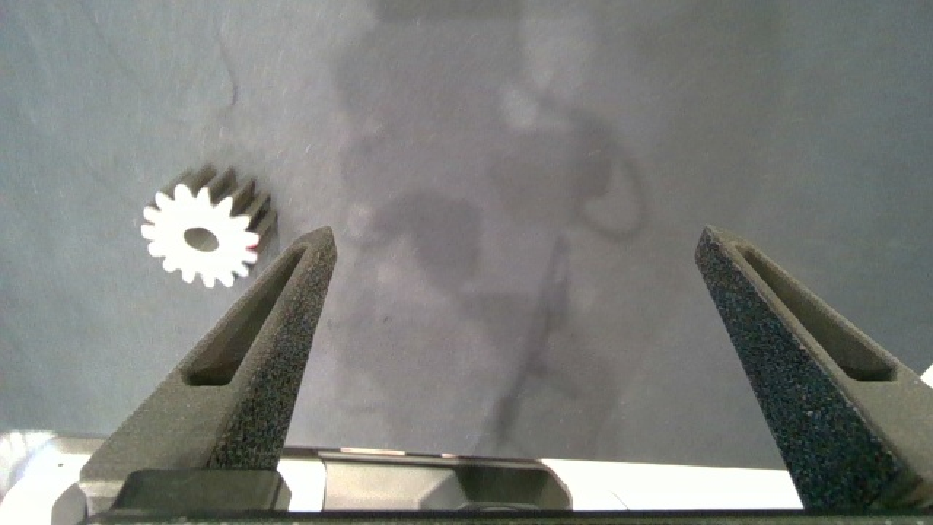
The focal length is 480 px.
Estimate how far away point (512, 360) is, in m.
0.301
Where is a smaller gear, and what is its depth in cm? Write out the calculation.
Position in the image: (209, 228)
Edge pixels: (180, 269), (235, 174)
Apparent span = √((235 − 180)² + (269 − 174)²) = 110 px
Physical span ≈ 5.0 cm
Depth = focal length × physical span ÷ apparent span = 480 × 5.0 ÷ 110 = 21.8 cm
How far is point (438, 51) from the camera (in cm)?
20.3
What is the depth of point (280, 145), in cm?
22.0
